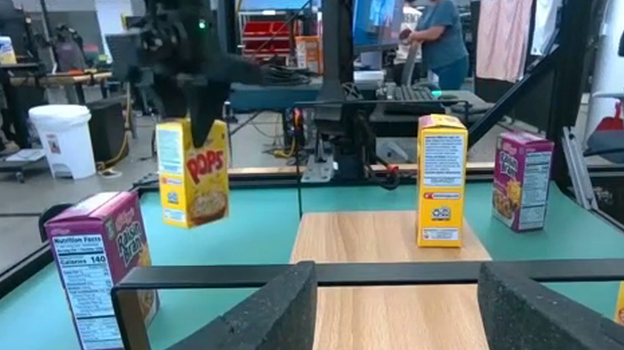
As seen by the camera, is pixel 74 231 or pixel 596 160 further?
pixel 596 160

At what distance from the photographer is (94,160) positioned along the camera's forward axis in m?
3.903

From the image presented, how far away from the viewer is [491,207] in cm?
64.9

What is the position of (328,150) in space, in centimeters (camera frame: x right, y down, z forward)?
(3.1, -4.3, 80.7)

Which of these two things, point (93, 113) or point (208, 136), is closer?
point (208, 136)

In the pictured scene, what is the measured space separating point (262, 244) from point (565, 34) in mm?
561

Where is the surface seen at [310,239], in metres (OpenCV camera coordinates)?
(-0.001, 0.070, 0.472)

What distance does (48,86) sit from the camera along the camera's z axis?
3.959 meters

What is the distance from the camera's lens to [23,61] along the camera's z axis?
3949mm

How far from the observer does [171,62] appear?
49.1 centimetres

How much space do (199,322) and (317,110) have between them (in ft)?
1.341

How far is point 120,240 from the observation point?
1.221 ft

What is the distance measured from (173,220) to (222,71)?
0.186 metres

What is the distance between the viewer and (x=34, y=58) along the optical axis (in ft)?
13.022

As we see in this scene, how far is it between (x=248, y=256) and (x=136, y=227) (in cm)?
17.2

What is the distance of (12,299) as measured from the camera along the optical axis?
48.7cm

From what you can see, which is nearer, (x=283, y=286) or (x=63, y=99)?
(x=283, y=286)
